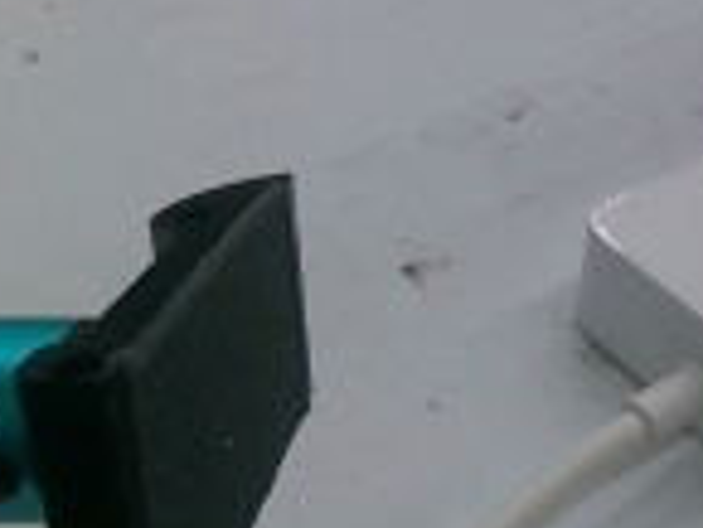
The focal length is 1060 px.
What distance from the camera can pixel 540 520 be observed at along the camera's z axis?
0.617 feet

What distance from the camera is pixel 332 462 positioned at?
0.716 feet

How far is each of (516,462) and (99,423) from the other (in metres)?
0.151

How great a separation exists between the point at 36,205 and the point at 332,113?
8.4 cm

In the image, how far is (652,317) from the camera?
21.5 centimetres

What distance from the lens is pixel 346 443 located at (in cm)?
22.2

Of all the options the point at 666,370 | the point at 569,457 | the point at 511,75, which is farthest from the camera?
the point at 511,75

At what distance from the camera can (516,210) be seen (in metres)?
0.278

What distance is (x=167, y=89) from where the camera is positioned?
330 mm

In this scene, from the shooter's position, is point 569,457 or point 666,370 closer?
point 569,457

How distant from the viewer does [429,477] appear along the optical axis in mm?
213

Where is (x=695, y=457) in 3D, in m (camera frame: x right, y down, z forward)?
(0.072, 0.041, 0.212)

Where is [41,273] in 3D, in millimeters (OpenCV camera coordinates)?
(-71, 2, 267)

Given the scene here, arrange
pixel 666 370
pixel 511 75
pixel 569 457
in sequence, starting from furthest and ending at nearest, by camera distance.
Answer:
1. pixel 511 75
2. pixel 666 370
3. pixel 569 457

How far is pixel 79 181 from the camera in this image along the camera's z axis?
295 mm

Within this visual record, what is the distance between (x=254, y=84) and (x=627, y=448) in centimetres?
18.1

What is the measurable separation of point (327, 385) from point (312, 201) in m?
0.066

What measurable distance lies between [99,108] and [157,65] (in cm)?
2.8

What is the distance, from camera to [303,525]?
8.17 inches

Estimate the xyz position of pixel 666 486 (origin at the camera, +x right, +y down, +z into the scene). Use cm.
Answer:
(6.4, 4.6, 20.7)

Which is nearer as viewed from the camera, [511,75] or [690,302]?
[690,302]
